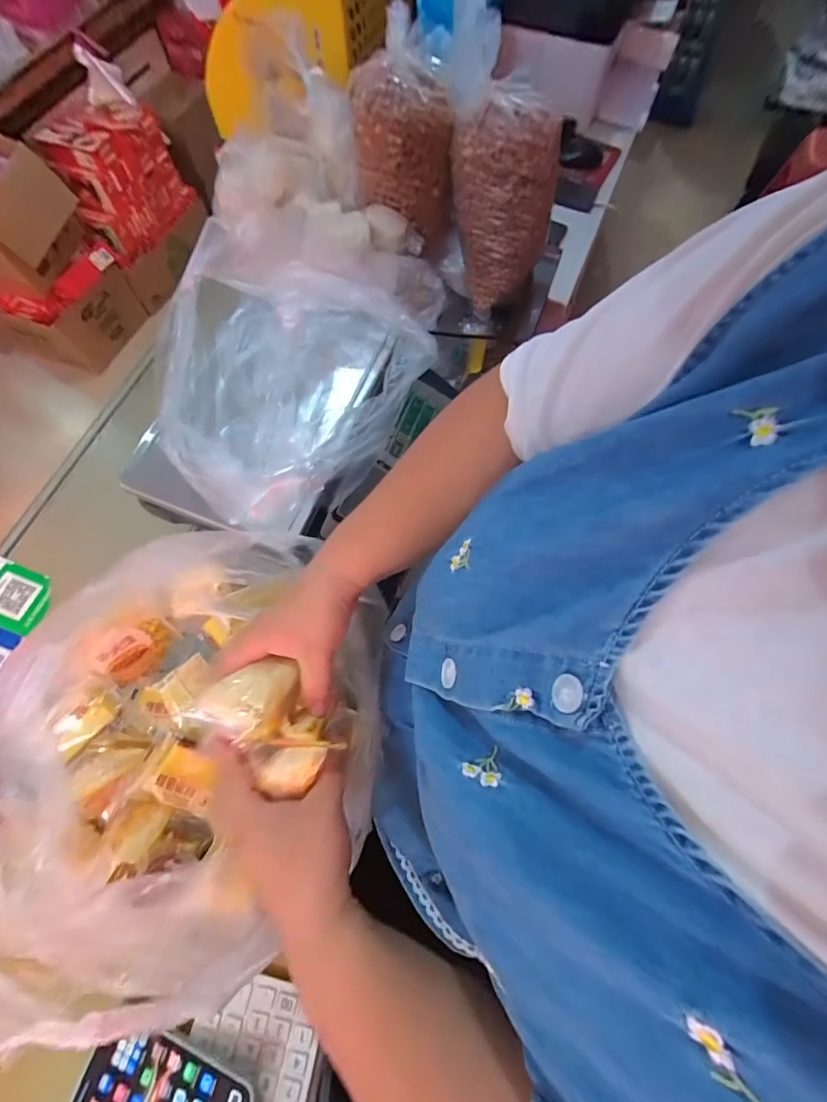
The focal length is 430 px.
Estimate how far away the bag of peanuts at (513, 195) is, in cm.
66.9
